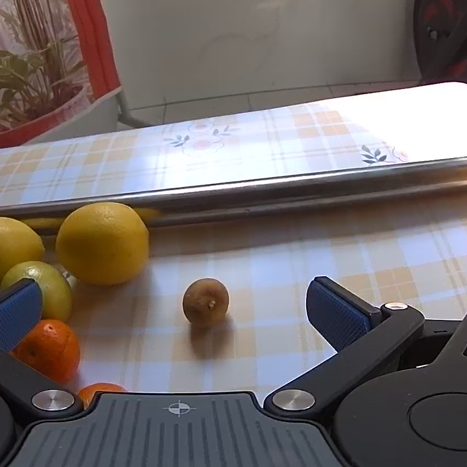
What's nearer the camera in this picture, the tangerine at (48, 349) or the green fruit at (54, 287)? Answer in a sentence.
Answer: Of the tangerine at (48, 349) and the green fruit at (54, 287), the camera is closer to the tangerine.
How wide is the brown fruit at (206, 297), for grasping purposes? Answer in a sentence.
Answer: The brown fruit at (206, 297) measures 0.027 m across.
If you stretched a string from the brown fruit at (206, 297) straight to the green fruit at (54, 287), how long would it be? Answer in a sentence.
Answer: A string stretched from the brown fruit at (206, 297) to the green fruit at (54, 287) would measure 0.093 m.
